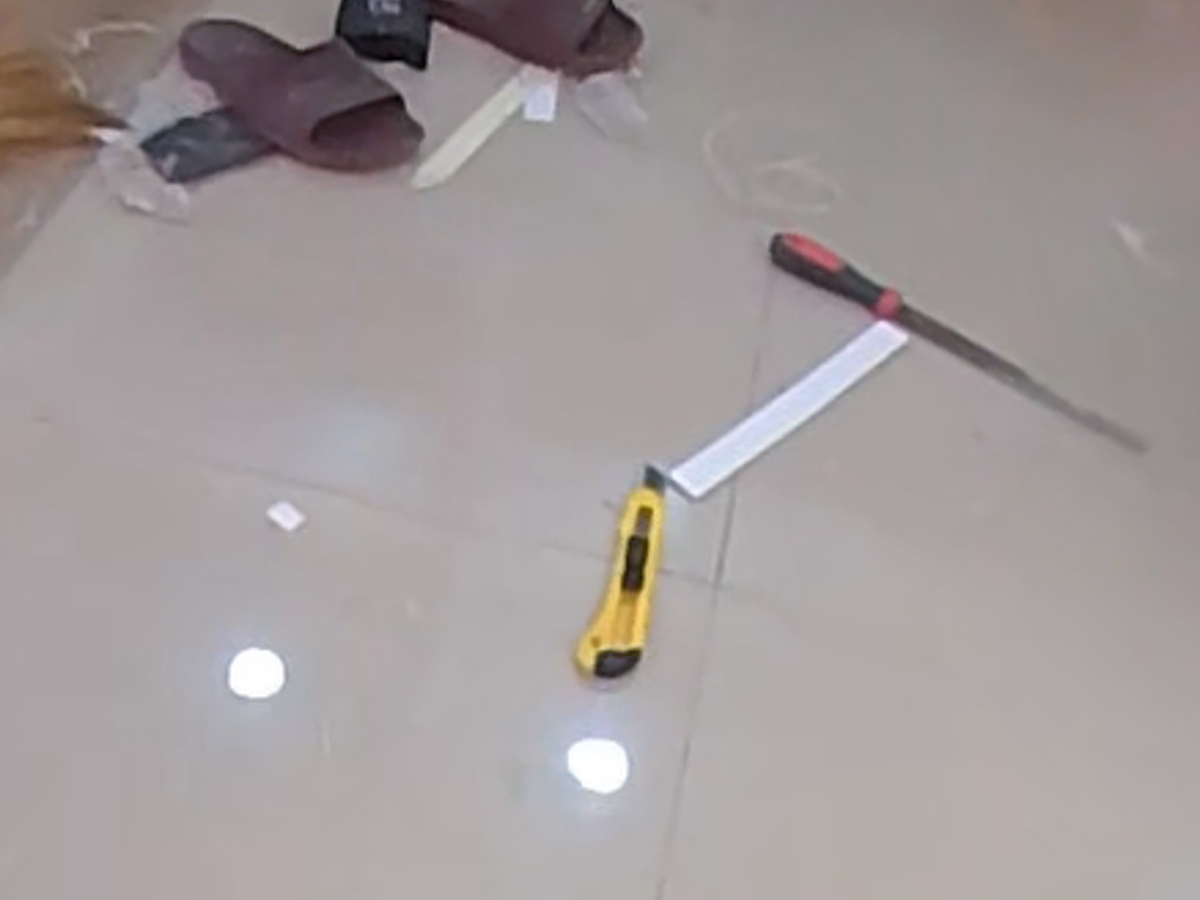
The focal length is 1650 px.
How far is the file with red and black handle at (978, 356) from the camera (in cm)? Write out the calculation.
Edge pixels: (769, 245), (1137, 436)
Actual span across the view ≈ 29.5 cm
Span in pixels = √((1137 - 769)² + (436 - 245)²) = 415 px
Distance from the camera = focal length × actual span / span in pixels = 1650 × 29.5 / 415 = 117.3 cm
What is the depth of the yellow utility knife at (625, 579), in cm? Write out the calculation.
Edge pixels: (660, 471), (593, 681)
Actual span across the view ≈ 13.4 cm
Span in pixels = √((660 - 593)² + (681 - 471)²) = 220 px
Distance from the camera = focal length × actual span / span in pixels = 1650 × 13.4 / 220 = 100.5 cm
